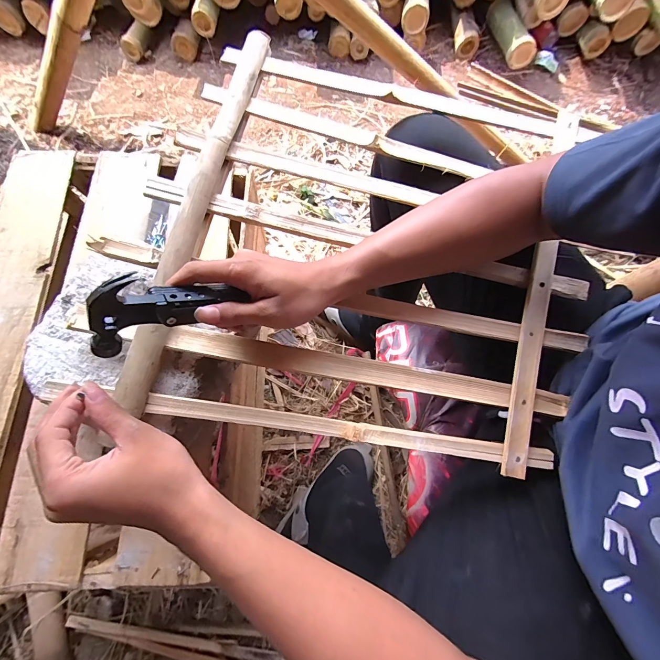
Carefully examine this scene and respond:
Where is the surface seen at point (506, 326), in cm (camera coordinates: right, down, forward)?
(19.7, -0.4, 35.9)

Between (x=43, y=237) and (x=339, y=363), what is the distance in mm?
468

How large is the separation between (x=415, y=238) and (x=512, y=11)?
1319 millimetres

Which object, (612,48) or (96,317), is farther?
(612,48)

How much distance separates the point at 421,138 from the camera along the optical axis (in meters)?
0.390

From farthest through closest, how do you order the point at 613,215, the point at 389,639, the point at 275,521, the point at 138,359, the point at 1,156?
the point at 1,156, the point at 275,521, the point at 138,359, the point at 613,215, the point at 389,639

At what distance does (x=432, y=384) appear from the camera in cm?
34.0

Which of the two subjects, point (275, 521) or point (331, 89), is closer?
point (331, 89)

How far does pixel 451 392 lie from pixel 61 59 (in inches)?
43.77

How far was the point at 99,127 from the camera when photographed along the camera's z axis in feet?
3.179

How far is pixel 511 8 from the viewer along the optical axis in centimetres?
104.8

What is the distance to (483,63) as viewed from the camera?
3.851 feet

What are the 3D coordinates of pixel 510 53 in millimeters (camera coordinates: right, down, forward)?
(587, -896, 1041)

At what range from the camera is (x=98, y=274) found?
35.3 cm

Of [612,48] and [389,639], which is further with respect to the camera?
[612,48]

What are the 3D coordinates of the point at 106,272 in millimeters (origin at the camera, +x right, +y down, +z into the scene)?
(-247, -64, 354)

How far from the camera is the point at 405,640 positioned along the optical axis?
0.223 metres

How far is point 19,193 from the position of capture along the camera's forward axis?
0.475 m

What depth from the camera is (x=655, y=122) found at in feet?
0.739

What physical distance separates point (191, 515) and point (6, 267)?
18.29 inches

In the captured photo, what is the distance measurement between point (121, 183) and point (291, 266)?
38.4cm

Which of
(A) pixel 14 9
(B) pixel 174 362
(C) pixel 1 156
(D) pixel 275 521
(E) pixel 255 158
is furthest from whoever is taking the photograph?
(A) pixel 14 9

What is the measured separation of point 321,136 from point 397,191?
0.116 meters
